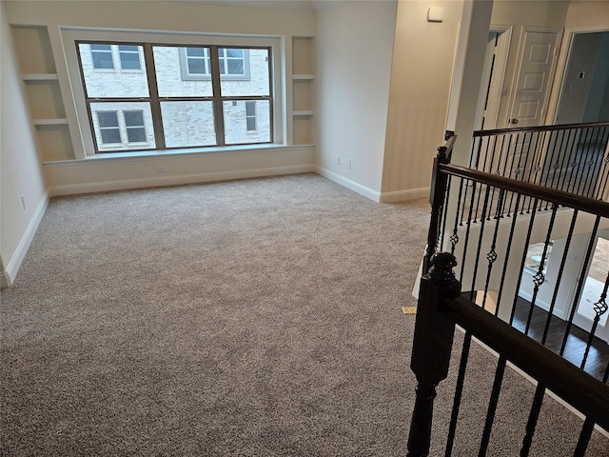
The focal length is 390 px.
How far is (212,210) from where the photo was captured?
179 inches

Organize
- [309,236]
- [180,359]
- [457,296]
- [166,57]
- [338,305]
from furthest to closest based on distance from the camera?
[166,57] > [309,236] > [338,305] > [180,359] > [457,296]

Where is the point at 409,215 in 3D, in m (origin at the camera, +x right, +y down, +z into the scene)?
(1.19, -0.14, 4.39)

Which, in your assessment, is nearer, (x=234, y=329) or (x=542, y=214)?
(x=234, y=329)

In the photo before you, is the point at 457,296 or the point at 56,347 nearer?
the point at 457,296

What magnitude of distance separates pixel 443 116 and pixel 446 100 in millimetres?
189

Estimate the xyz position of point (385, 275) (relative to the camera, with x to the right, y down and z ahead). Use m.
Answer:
(0.64, 0.37, 3.06)

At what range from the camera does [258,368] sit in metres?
2.08

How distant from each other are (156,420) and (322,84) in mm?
5012

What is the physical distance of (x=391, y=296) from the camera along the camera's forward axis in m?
2.77

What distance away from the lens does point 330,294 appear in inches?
110

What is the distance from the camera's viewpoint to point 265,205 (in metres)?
4.73

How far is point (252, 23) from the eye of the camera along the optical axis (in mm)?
5219

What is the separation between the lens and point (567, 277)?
6047 millimetres

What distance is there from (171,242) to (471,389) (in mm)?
2808

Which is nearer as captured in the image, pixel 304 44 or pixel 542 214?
pixel 542 214

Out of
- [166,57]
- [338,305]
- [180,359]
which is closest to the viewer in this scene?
[180,359]

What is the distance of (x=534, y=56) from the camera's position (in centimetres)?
491

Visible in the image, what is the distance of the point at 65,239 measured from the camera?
3.73 m

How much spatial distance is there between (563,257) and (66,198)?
528cm

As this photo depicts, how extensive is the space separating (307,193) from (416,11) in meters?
2.41

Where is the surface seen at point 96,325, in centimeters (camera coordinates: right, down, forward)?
(-131, 61, 245)

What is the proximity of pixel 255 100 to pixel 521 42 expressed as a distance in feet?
11.8
